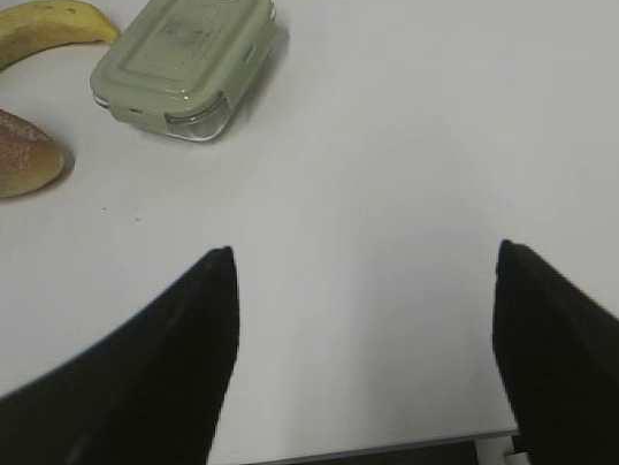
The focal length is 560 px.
Is the bread at (31, 160) still farther away than 0.1 m along the line the tool tip is pointing?
yes
How far do I shift left or right to line up with the bread at (31, 160) (m)?
About 0.224 m to the left, I think.
